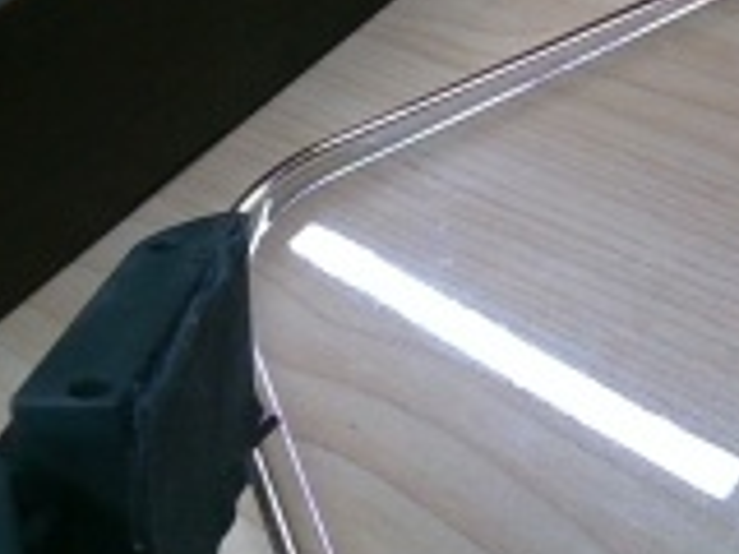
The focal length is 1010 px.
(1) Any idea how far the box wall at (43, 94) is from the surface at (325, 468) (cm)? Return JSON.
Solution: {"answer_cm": 10.0}
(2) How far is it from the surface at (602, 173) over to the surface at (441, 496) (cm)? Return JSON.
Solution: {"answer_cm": 8.2}
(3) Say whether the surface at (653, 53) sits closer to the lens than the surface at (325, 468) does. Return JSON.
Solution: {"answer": false}
